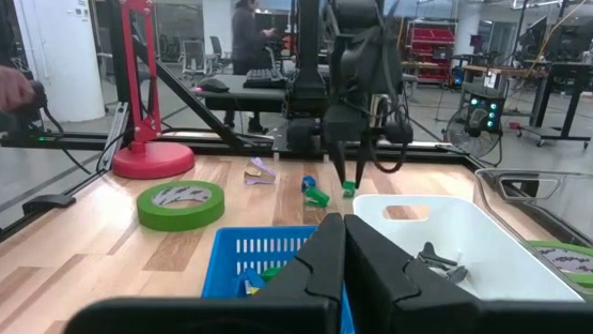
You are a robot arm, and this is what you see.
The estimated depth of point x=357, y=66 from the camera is 43.0 centimeters.
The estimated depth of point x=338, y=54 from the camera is 47.8 centimeters.
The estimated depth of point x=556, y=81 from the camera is 358.8 centimeters.
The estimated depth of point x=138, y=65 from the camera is 64.6 centimeters.
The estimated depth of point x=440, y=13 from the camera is 396.3 centimeters.
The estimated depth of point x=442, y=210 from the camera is 39.9 centimeters.
